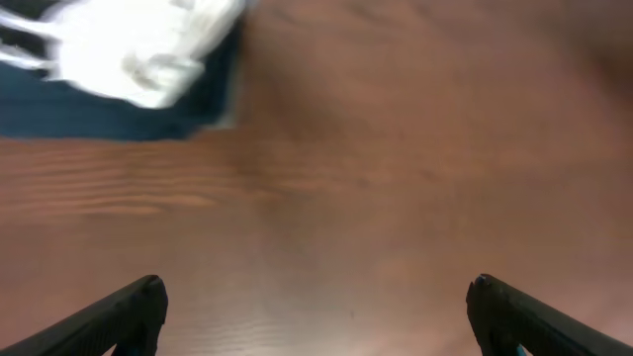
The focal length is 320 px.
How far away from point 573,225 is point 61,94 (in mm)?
597

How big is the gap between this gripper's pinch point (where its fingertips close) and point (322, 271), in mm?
273

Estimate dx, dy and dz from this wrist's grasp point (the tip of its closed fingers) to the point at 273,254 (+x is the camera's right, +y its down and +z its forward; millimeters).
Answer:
(-50, 51, 261)

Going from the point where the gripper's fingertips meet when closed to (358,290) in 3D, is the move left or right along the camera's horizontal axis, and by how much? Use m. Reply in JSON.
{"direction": "right", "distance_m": 0.045}

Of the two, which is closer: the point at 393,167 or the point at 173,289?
the point at 173,289

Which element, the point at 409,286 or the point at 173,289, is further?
the point at 409,286

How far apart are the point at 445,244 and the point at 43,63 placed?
0.434 meters

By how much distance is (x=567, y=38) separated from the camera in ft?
1.570

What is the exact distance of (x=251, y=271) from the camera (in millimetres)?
350

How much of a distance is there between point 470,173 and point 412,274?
0.149m

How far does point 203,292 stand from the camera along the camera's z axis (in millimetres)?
339

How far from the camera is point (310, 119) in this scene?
39.7 cm

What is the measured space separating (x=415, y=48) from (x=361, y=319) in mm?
356

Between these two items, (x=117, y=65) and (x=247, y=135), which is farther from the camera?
(x=247, y=135)

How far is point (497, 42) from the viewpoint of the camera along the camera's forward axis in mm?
461

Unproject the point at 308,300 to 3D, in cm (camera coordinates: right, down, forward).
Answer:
(-1.2, 13.3, 35.0)

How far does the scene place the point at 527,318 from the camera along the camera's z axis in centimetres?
7.2

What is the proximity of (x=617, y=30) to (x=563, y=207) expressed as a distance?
31.4 cm

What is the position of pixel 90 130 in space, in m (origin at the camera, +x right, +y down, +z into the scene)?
(-0.219, -0.047, 0.305)

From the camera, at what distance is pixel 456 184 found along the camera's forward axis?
1.321 ft

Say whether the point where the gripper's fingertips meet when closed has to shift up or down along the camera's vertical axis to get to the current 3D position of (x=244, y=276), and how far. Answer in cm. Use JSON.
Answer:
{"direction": "down", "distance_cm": 7.2}

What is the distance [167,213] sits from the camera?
0.352m

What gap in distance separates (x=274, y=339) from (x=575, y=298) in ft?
1.196

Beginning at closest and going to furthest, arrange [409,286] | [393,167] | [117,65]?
[117,65], [409,286], [393,167]

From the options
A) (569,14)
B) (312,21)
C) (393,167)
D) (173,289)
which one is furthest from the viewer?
(569,14)

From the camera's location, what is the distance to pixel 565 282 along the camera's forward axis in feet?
1.284

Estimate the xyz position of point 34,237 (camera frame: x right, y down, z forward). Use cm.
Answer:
(-29.6, 6.2, 33.0)
